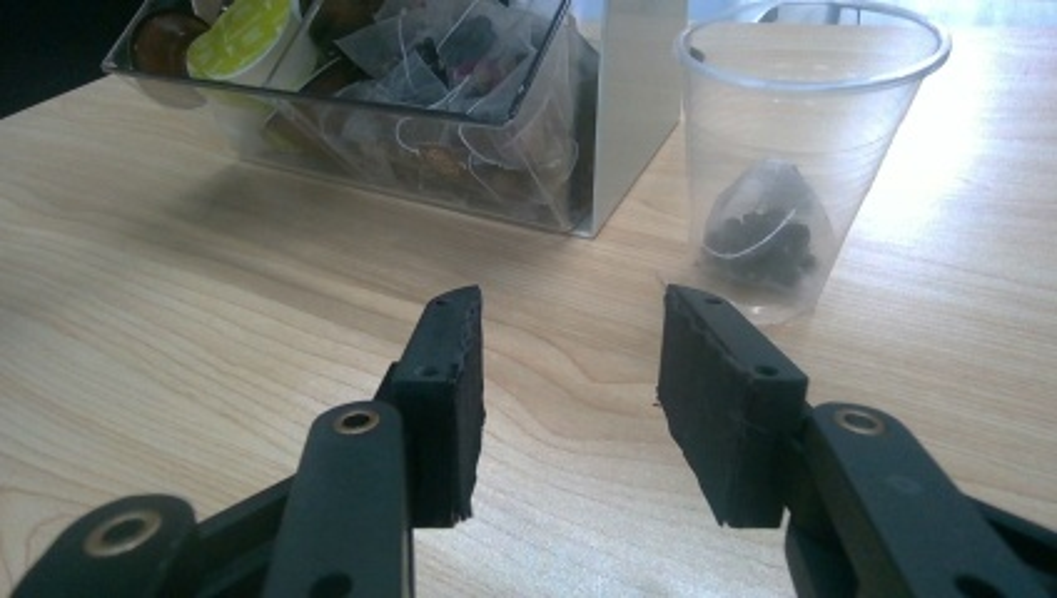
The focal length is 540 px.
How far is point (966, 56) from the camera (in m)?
0.334
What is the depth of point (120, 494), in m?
0.182
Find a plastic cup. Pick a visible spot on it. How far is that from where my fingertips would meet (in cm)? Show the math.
Where the fingertips would meet: pixel (570, 330), depth ≈ 11.2 cm
Plastic cup: pixel (826, 51), depth ≈ 16.9 cm
Forward = object depth - fingertip depth = 16.9 - 11.2 = 5.7 cm
Right of the fingertips ≈ 8.5 cm
Down from the fingertips ≈ -8.4 cm
Distance = sqrt(forward^2 + right^2 + down^2) = sqrt(5.7^2 + 8.5^2 + (-8.4)^2) = 13.2 cm
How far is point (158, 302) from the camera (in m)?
0.258
